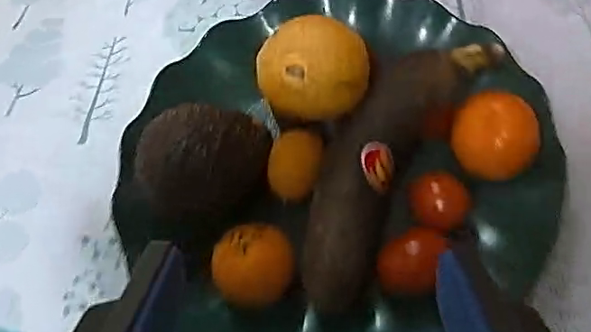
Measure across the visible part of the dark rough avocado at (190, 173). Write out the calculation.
Actual size ≈ 6.7 cm
Endpoints: (133, 160), (260, 189)
Size in pixels = √((260 - 133)² + (189 - 160)²) = 130 px
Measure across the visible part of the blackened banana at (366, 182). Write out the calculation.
Actual size ≈ 13.8 cm
Endpoints: (303, 290), (446, 49)
Size in pixels = √((446 - 303)² + (290 - 49)²) = 280 px
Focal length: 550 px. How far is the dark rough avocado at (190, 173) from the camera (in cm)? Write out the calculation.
Depth = focal length · actual size / size in pixels = 550 · 6.7 / 130 = 28.3 cm
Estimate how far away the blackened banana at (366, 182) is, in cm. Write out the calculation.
Depth = focal length · actual size / size in pixels = 550 · 13.8 / 280 = 27.1 cm
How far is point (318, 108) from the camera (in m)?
0.262
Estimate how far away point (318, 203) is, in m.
0.259
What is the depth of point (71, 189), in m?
0.323
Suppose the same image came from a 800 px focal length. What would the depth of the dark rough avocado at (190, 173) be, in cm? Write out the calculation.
Depth = focal length · actual size / size in pixels = 800 · 6.7 / 130 = 41.2 cm
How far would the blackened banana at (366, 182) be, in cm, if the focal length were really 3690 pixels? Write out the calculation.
Depth = focal length · actual size / size in pixels = 3690 · 13.8 / 280 = 181.9 cm
